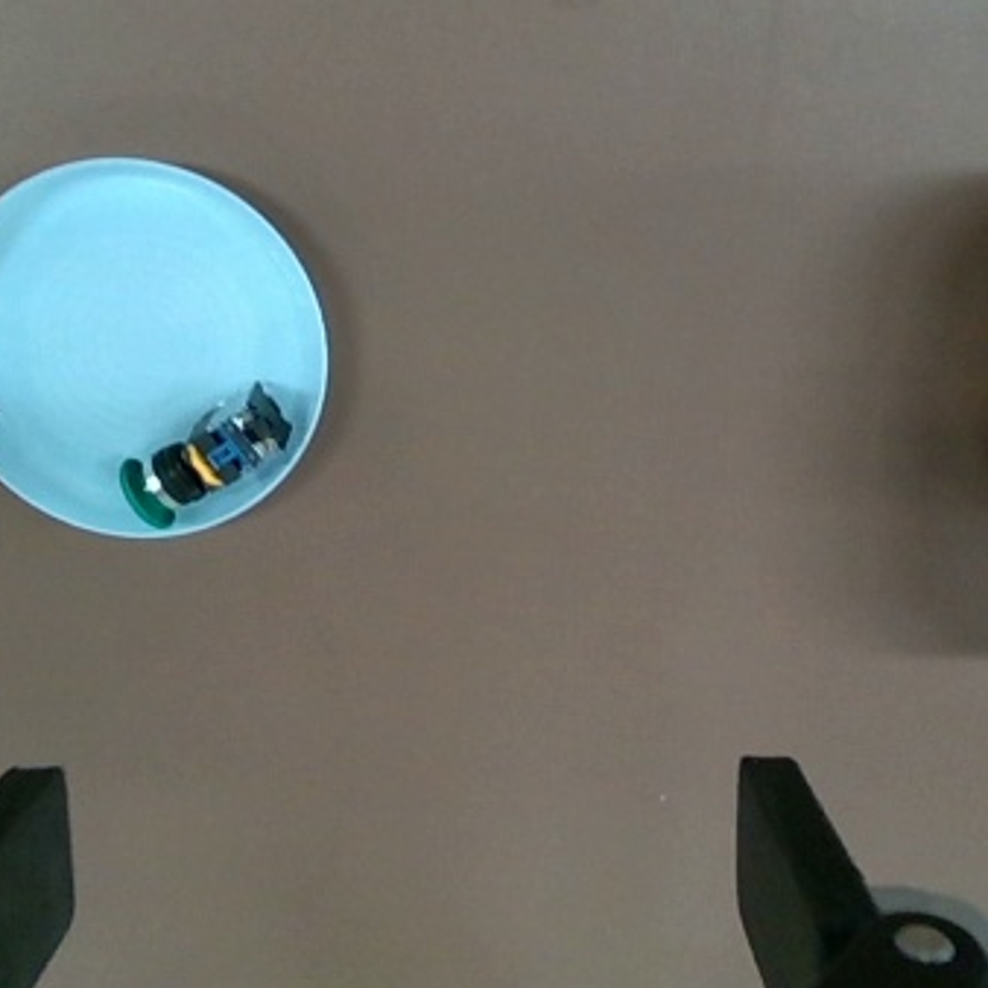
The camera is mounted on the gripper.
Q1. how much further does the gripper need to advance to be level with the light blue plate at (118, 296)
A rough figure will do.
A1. 0.39m

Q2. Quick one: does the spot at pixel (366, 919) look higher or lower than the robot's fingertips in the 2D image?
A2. lower

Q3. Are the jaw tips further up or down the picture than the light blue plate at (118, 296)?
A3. down

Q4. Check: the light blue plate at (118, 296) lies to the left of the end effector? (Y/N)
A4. Y

